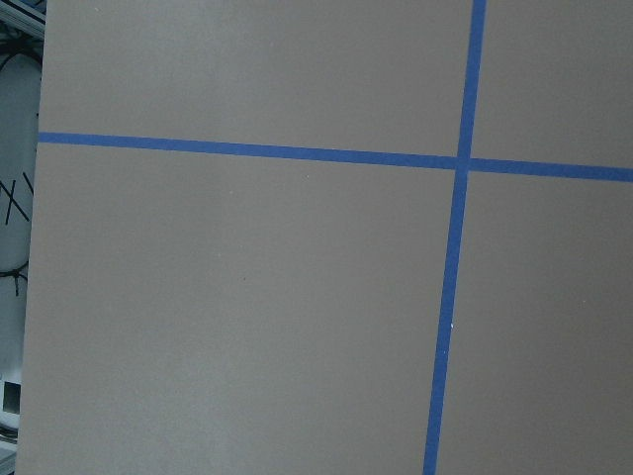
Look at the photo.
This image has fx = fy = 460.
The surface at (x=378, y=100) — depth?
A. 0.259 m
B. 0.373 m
B
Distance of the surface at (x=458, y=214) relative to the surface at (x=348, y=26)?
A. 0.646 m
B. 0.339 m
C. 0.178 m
C
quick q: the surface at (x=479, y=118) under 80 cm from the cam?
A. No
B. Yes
B
